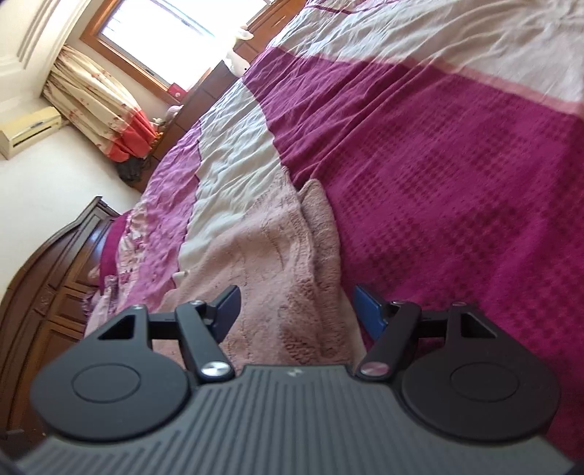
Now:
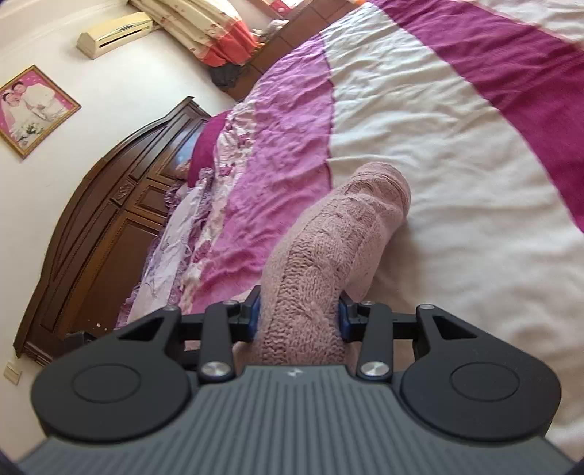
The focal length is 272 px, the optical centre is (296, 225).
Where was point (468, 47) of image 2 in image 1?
[296, 114]
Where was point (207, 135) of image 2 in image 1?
[111, 239]
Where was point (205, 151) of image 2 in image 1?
[109, 256]
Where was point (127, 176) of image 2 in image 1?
[46, 285]
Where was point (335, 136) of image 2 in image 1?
[184, 245]
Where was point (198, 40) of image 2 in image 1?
[103, 135]
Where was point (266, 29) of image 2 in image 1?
[164, 116]
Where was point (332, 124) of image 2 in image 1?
[186, 230]
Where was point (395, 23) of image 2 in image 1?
[254, 98]
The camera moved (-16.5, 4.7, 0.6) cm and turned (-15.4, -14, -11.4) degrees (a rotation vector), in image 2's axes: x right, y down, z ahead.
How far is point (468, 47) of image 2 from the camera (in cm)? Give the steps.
In image 1: (296, 114)
Lens distortion: too large to triangulate
Estimated depth ≈ 32.4 cm
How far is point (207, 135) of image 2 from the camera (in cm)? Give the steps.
In image 1: (111, 239)
Lens distortion: too large to triangulate
Estimated depth ≈ 141.1 cm
